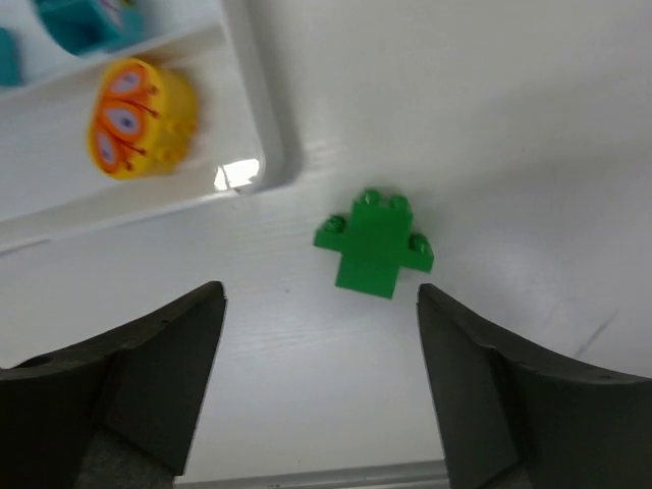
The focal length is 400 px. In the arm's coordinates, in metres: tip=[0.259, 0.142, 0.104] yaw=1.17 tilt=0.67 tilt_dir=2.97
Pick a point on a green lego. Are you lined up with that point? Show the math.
Green lego: at (377, 243)
Going straight down, the gripper lands at: (346, 251)
Offset right in the image ≈ 0.016 m
Offset up in the image ≈ 0.005 m
Image right, in the arm's axes = (cos(yaw), sin(yaw)) = (cos(1.17), sin(1.17)) = (0.390, 0.921)
Image up, in the arm's axes = (-sin(yaw), cos(yaw)) = (-0.921, 0.390)
Move = offset right × image right + offset up × image up = 0.016 × (0.390, 0.921) + 0.005 × (-0.921, 0.390) = (0.002, 0.017) m
New position = tip + move = (0.259, 0.142) + (0.002, 0.017) = (0.261, 0.159) m
Distance to move = √(0.002² + 0.017²) = 0.017 m
Lined up (within 0.02 m)? 0.017 < 0.02, so yes
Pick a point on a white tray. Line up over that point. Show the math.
White tray: at (55, 196)
Going straight down, the gripper lands at: (346, 251)
Offset right in the image ≈ -0.194 m
Offset up in the image ≈ 0.023 m
Image right, in the arm's axes = (cos(yaw), sin(yaw)) = (cos(1.17), sin(1.17)) = (0.390, 0.921)
Image up, in the arm's axes = (-sin(yaw), cos(yaw)) = (-0.921, 0.390)
Move = offset right × image right + offset up × image up = -0.194 × (0.390, 0.921) + 0.023 × (-0.921, 0.390) = (-0.097, -0.170) m
New position = tip + move = (0.259, 0.142) + (-0.097, -0.170) = (0.162, -0.028) m
Distance to move = √((-0.097)² + (-0.170)²) = 0.196 m
Lined up already (within 0.02 m)? 0.196 ≥ 0.02, so no
